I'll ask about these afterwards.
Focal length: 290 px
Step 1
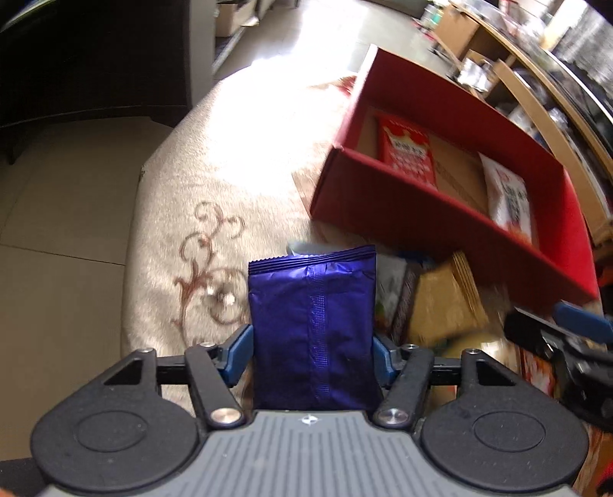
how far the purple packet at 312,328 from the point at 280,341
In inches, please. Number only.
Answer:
0.7
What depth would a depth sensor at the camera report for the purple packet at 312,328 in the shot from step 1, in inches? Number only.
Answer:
5.4
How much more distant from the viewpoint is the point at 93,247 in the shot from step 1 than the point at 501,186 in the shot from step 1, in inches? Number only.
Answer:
6.4
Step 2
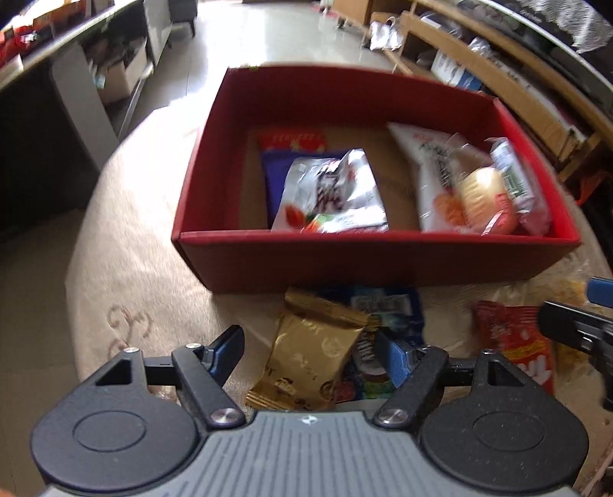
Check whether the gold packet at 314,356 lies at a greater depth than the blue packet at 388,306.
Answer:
No
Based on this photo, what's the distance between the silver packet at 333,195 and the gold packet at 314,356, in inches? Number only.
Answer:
3.7
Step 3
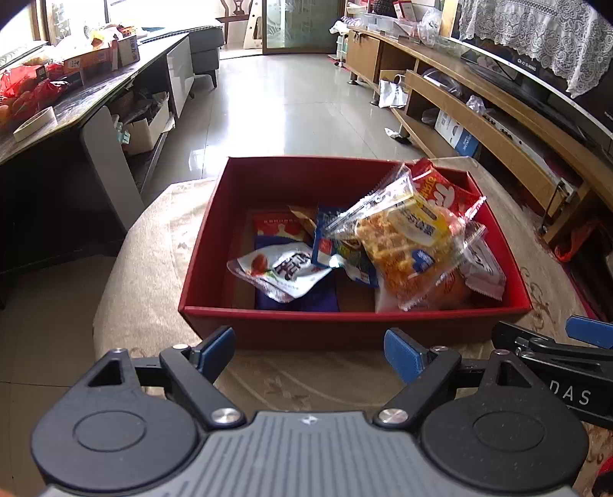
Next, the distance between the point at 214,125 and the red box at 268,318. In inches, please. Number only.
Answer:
44.2
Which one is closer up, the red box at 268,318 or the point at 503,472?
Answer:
point at 503,472
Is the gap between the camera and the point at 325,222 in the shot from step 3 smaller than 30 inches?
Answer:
Yes
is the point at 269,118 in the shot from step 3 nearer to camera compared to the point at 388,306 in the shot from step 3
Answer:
No
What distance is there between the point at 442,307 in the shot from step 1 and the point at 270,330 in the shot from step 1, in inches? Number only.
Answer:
4.1
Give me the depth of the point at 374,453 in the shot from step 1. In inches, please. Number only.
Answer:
1.9
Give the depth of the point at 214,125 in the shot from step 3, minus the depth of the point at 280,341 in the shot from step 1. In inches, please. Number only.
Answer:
35.4
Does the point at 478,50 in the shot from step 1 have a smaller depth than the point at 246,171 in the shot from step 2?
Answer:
No
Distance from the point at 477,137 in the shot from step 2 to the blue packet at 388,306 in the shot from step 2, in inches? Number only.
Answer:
9.2
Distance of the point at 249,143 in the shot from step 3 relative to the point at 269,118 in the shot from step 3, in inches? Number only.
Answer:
9.3
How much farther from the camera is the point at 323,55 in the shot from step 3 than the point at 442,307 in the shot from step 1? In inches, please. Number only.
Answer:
71.0
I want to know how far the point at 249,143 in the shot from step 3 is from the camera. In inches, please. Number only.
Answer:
37.1
